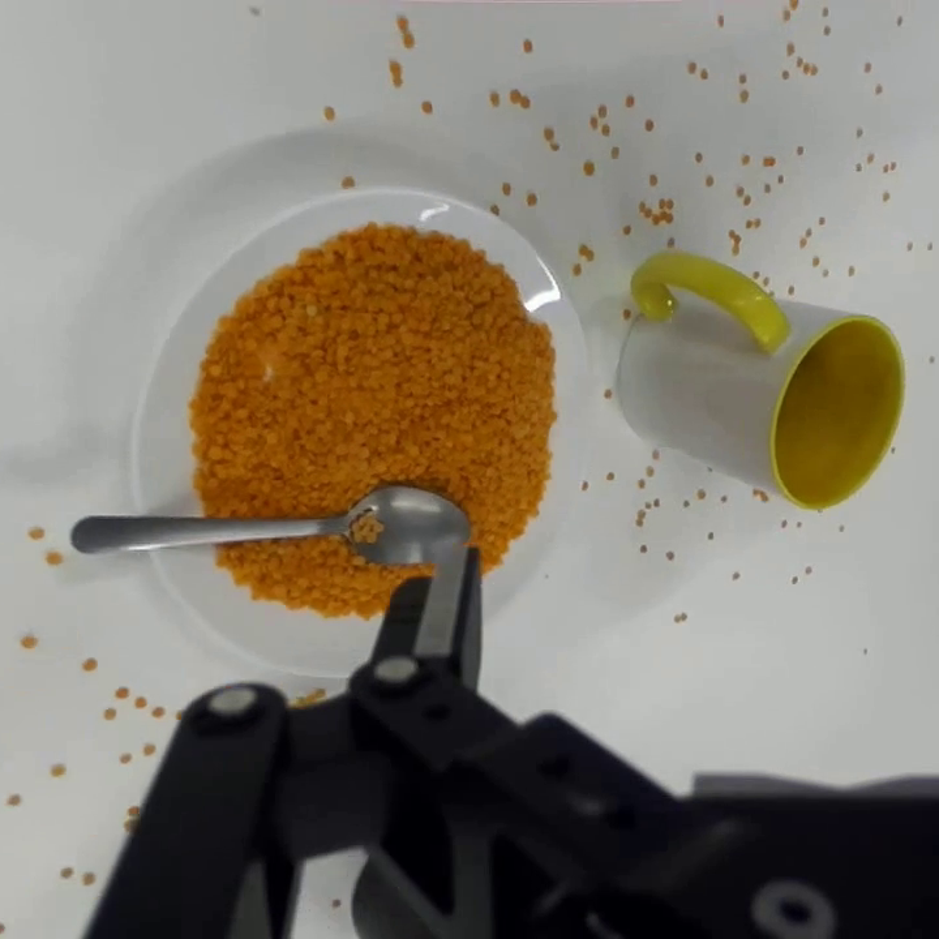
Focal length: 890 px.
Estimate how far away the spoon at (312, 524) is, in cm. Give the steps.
Physical span: about 14.3 cm
Edge pixels: (74, 524), (468, 524)
Span in pixels = 468 - 74 = 394 px
Depth = focal length * physical span / span in pixels = 890 * 14.3 / 394 = 32.3 cm
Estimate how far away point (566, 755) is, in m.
0.093
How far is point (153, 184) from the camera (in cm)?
28.1
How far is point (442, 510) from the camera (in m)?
0.356
